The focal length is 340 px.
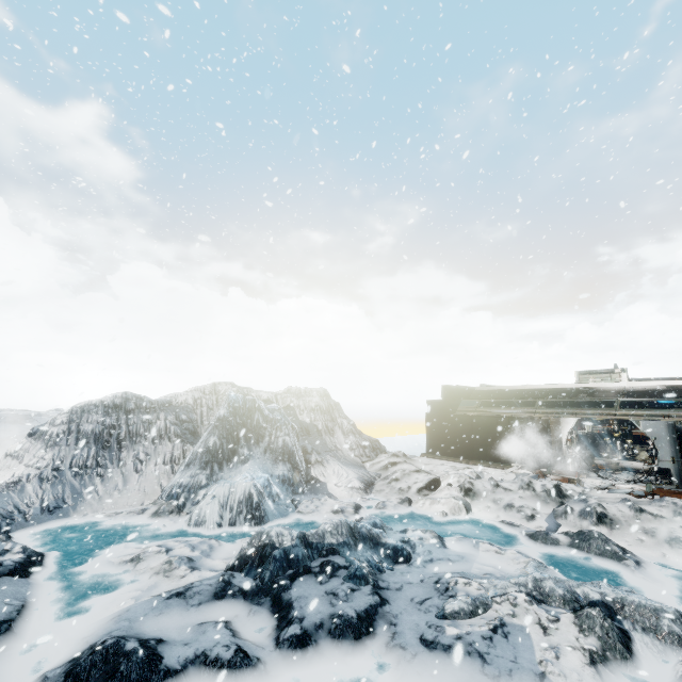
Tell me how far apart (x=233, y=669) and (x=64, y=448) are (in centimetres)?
1547

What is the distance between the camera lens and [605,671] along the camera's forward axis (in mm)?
6031

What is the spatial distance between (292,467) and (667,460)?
1668 centimetres

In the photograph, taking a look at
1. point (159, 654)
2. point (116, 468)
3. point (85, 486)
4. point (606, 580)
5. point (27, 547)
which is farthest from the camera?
point (116, 468)

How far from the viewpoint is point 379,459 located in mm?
21703

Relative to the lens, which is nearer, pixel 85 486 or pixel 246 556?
pixel 246 556

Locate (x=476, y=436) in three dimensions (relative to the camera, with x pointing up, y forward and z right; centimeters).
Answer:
(-587, 2100, 837)

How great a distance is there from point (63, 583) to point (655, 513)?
1855cm

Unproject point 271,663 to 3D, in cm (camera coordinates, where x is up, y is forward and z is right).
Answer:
(-590, 624, -128)

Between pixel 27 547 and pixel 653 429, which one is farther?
pixel 653 429

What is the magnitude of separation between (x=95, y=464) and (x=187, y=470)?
4277 millimetres

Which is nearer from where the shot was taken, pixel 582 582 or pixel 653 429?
pixel 582 582

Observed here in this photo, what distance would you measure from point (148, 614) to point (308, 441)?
14176 mm

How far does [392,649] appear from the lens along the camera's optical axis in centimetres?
655

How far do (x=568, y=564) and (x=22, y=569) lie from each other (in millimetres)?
15635

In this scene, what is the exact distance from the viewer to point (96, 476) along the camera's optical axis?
16188 mm

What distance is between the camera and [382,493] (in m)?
17.0

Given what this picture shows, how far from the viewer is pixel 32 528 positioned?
1280cm

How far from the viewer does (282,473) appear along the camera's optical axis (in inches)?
682

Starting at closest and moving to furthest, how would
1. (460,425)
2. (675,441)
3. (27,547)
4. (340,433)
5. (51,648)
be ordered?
(51,648) → (27,547) → (675,441) → (460,425) → (340,433)

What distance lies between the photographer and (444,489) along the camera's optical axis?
15.8 m

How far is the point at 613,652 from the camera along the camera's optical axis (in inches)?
248

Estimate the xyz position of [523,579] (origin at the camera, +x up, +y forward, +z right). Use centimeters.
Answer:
(-576, 824, 442)
